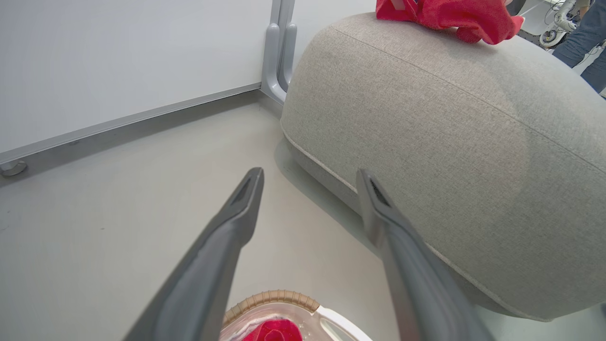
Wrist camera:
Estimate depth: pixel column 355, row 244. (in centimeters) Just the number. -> 46.1
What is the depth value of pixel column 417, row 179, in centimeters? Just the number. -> 32.4
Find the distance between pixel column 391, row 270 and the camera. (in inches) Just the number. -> 2.9
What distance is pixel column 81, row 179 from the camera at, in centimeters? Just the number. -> 41.1
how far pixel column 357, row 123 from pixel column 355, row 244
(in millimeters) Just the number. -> 251
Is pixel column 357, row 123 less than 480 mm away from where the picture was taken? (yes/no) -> yes
